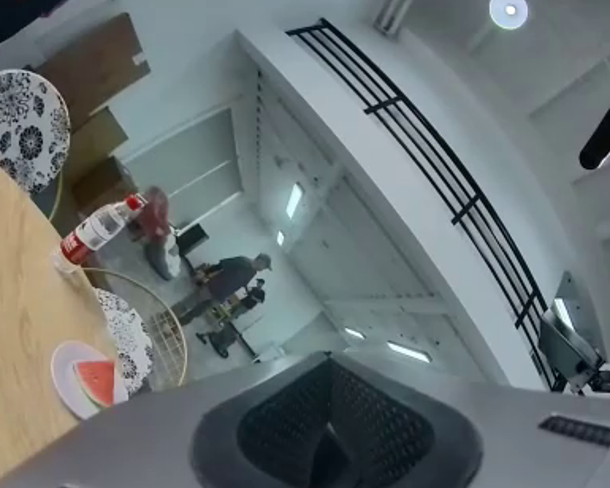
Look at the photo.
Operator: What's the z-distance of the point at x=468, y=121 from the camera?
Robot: That's 2.37 metres.
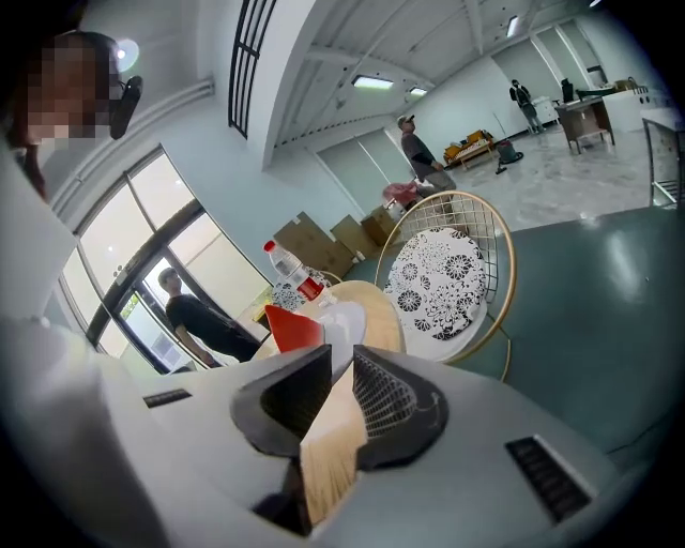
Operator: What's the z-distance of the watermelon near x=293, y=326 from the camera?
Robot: That's 0.14 metres.
